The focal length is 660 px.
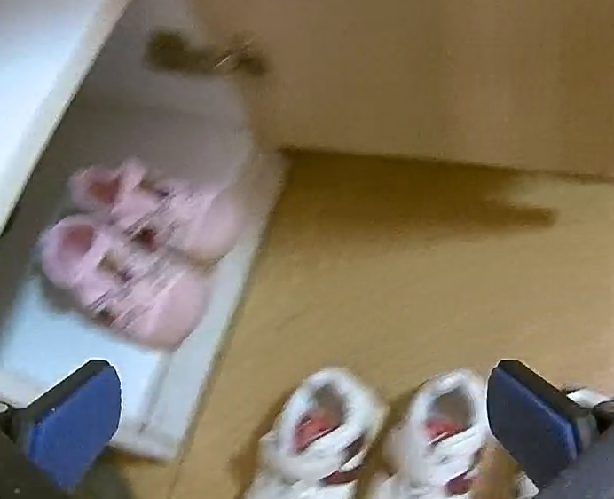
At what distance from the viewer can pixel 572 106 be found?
0.416 meters

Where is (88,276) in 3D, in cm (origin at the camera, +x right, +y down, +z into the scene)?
(-16.3, 2.1, 47.7)

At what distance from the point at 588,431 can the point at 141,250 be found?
42.9cm

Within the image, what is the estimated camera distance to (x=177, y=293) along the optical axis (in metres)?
0.482

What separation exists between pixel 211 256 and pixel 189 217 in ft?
0.111

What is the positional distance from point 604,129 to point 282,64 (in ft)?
0.770

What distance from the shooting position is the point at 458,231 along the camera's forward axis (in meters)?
0.579

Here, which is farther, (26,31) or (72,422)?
(26,31)

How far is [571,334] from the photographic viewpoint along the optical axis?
1.685ft

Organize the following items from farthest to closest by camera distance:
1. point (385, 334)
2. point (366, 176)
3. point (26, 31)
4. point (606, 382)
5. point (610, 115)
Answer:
point (366, 176)
point (385, 334)
point (606, 382)
point (610, 115)
point (26, 31)

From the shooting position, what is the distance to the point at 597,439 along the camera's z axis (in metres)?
0.088

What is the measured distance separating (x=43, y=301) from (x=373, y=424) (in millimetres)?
297

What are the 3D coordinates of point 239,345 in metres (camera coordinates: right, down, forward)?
(-0.060, 0.086, 0.584)

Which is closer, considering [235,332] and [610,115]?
[610,115]

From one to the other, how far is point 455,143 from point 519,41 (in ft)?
0.424

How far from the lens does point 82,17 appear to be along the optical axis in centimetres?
35.3

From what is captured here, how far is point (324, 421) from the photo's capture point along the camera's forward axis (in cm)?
48.7

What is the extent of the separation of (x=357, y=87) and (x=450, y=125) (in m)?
0.075

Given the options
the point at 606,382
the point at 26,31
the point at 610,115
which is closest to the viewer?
the point at 26,31

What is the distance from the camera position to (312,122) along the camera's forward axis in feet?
1.725

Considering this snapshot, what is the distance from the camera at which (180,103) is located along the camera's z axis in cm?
56.0

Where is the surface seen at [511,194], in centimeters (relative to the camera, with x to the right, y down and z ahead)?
(18.4, -4.9, 57.9)
